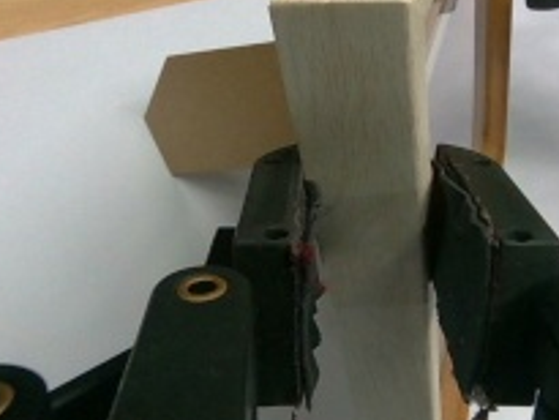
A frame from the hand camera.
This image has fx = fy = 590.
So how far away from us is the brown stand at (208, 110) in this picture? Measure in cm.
27.7 cm.
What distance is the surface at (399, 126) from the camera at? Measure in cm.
8.3 cm.
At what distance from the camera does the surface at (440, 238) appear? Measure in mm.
97 mm.
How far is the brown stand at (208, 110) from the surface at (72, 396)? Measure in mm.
222 mm.
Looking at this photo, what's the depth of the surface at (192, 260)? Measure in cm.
27.9 cm.
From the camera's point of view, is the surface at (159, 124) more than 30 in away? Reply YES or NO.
NO.
